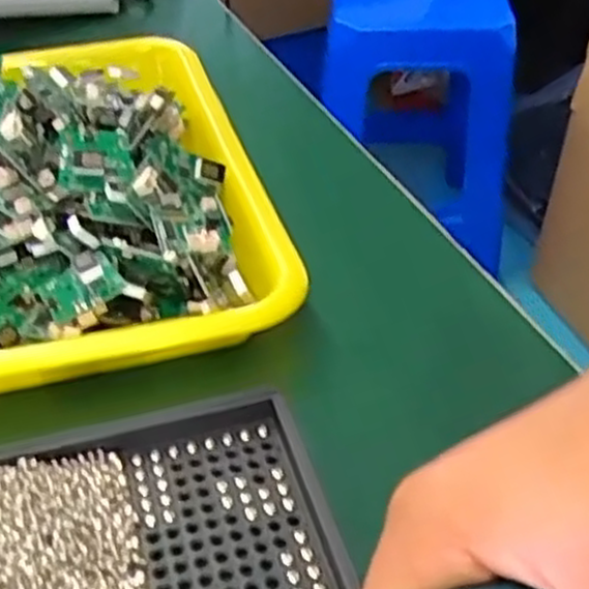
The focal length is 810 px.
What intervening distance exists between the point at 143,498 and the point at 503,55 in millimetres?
1146

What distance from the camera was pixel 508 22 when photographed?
4.004 feet

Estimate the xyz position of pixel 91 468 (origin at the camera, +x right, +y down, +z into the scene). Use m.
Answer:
(-0.064, 0.054, 0.248)

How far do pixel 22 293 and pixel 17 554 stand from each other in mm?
125

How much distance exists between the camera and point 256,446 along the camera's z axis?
0.259 meters

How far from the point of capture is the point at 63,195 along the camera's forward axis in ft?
1.057

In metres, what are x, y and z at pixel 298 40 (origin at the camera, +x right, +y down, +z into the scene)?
(0.006, -0.474, 1.547)

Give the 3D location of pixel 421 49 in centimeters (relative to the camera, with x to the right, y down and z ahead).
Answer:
(18.8, -36.5, 123.9)

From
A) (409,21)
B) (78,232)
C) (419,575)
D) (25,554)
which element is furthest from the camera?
(409,21)

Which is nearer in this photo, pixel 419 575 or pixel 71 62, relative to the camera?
pixel 419 575

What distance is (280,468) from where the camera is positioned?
253mm

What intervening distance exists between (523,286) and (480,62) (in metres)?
0.377

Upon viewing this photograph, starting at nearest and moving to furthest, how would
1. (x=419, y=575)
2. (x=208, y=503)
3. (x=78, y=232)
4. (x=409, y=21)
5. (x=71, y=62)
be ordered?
1. (x=419, y=575)
2. (x=208, y=503)
3. (x=78, y=232)
4. (x=71, y=62)
5. (x=409, y=21)

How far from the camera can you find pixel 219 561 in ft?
0.745

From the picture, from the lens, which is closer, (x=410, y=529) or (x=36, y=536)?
(x=410, y=529)

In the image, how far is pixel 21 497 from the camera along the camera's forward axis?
0.233m

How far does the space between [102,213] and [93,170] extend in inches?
0.77

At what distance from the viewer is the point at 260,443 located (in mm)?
260

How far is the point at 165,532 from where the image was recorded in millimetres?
234

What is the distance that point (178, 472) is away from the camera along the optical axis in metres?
0.251

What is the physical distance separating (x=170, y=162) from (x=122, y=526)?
6.53 inches

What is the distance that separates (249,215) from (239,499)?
13.8cm

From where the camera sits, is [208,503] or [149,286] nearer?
[208,503]
